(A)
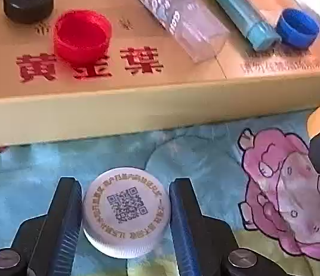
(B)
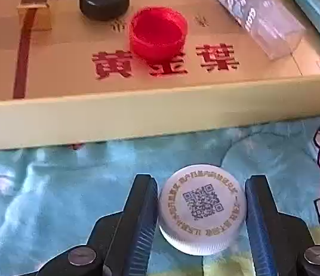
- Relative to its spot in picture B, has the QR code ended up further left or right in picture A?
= left
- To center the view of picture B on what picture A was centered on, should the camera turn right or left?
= right
